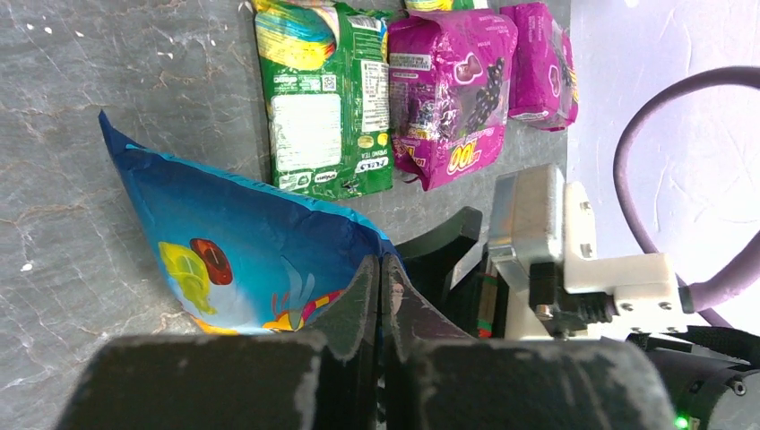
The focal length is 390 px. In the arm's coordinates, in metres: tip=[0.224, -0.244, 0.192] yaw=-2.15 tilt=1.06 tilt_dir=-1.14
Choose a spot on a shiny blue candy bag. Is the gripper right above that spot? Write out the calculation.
Shiny blue candy bag: at (262, 248)
Where the gripper would land: (343, 257)
Offset right in the image ≈ -0.019 m
Offset up in the image ≈ 0.002 m
Image right, in the arm's axes = (cos(yaw), sin(yaw)) = (cos(-2.15), sin(-2.15)) = (-0.547, -0.837)
Image up, in the arm's axes = (-sin(yaw), cos(yaw)) = (0.837, -0.547)
Move = offset right × image right + offset up × image up = -0.019 × (-0.547, -0.837) + 0.002 × (0.837, -0.547) = (0.012, 0.015) m
New position = tip + move = (0.224, -0.244) + (0.012, 0.015) = (0.236, -0.229) m
Distance to move = √(0.012² + 0.015²) = 0.019 m
Lined up (within 0.02 m)? 0.019 < 0.02, so yes
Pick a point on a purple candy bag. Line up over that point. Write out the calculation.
Purple candy bag: at (450, 47)
Where the gripper would land: (343, 257)
Offset right in the image ≈ 0.168 m
Offset up in the image ≈ 0.152 m
Image right, in the arm's axes = (cos(yaw), sin(yaw)) = (cos(-2.15), sin(-2.15)) = (-0.547, -0.837)
Image up, in the arm's axes = (-sin(yaw), cos(yaw)) = (0.837, -0.547)
Move = offset right × image right + offset up × image up = 0.168 × (-0.547, -0.837) + 0.152 × (0.837, -0.547) = (0.035, -0.224) m
New position = tip + move = (0.224, -0.244) + (0.035, -0.224) = (0.259, -0.468) m
Distance to move = √(0.035² + (-0.224)²) = 0.227 m
Lined up to begin with (within 0.02 m)? 0.227 ≥ 0.02, so no
